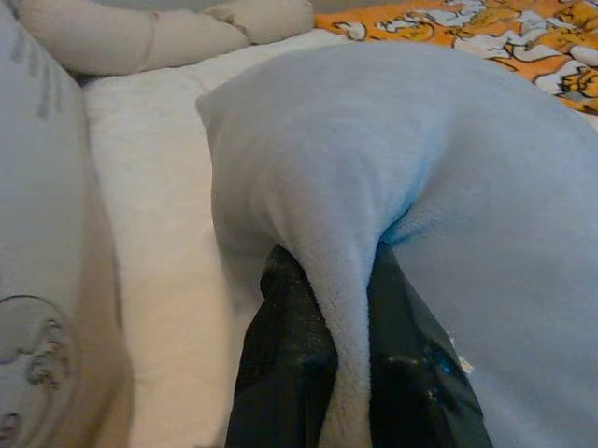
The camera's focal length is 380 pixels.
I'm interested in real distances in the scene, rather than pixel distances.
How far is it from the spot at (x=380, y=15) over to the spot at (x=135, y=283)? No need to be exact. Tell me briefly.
Just about 108 centimeters.
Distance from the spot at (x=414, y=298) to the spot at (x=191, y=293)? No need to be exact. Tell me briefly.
Roughly 35 centimeters.
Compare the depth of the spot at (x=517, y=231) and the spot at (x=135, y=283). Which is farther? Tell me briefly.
the spot at (x=135, y=283)
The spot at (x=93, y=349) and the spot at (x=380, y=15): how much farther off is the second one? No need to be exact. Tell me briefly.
Looks like 85 centimeters.
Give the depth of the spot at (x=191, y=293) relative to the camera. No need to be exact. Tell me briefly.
39 centimeters.
